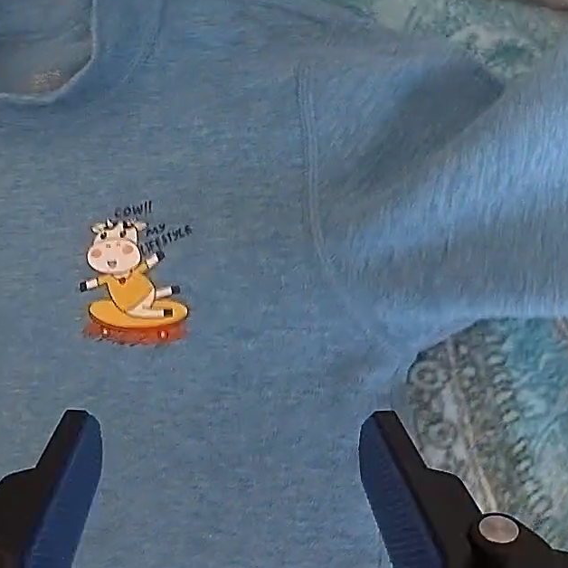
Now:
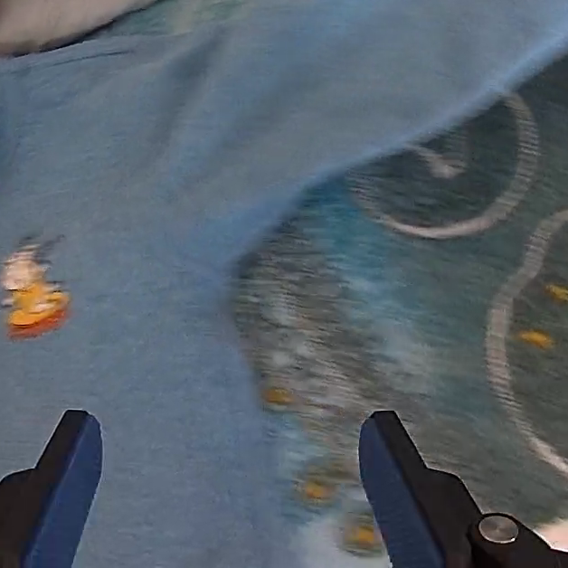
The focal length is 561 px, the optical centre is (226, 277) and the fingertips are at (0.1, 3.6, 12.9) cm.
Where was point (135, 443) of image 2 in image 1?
[243, 508]
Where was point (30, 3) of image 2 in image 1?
out of view
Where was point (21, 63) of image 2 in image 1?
out of view
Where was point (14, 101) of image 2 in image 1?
[149, 24]
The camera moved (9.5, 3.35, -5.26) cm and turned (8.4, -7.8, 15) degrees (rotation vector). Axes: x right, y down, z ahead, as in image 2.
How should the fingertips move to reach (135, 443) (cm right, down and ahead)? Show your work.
In image 1: (243, 508)
Lens distortion: noticeable, but triangulation still works here
With the camera's turn undone = (243, 508) rotated by (-8.4, 7.8, -15) degrees = (401, 592)
Disparity in x = 401 - 135 = 266 px
Pixels from centre = 401 - 226 = 175 px
Depth = (focal length × move right - pixels from centre × move ahead) / disparity = (561 × 9.5 - 175 × (-5.26)) / 266 = (5329.5 - (-920.5)) / 266 = 6250 / 266 = 23.5 cm
Right of the camera ≈ -4.0 cm
Down from the camera ≈ 7.2 cm
Offset = (right, down, depth) - fingertips = (-4.0, 7.2, 23.5) - (0.1, 3.6, 12.9) = (-4.1, 3.6, 10.6) cm
If I closed now, would that point be between the fingertips? no
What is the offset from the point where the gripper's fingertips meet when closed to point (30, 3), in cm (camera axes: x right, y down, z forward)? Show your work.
In image 1: out of view, so can't triangulate
Depth by eye ≈ 27.3 cm
Right of the camera ≈ -11.0 cm
Down from the camera ≈ -15.4 cm
Offset = (right, down, depth) - fingertips = (-11.0, -15.4, 27.3) - (0.1, 3.6, 12.9) = (-11.1, -19.0, 14.4) cm
If I closed now, would that point be between the fingertips? no
